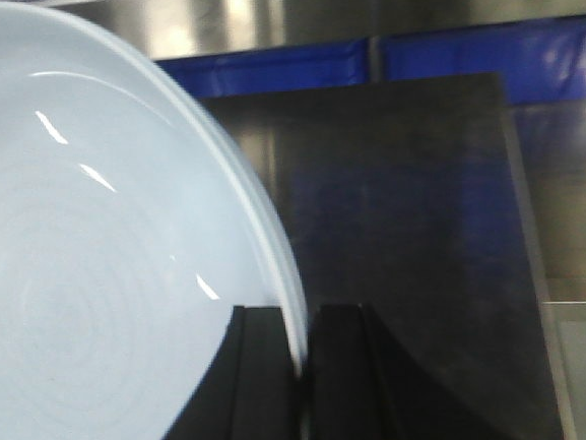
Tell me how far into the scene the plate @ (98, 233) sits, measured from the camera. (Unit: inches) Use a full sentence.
The distance from the camera to the plate @ (98, 233) is 6.7 inches.
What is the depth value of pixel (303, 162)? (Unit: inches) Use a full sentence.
Looking through the camera, pixel (303, 162) is about 15.7 inches away.
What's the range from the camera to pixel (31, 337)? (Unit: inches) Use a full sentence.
Pixel (31, 337) appears at a camera distance of 7.3 inches.
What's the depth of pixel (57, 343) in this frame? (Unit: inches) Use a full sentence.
In this image, the depth of pixel (57, 343) is roughly 7.2 inches.
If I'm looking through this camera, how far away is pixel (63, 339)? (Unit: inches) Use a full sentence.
Pixel (63, 339) sits 7.1 inches from the camera.
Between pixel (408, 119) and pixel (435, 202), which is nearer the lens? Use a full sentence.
Measured from the camera, the closer of pixel (435, 202) and pixel (408, 119) is pixel (435, 202).
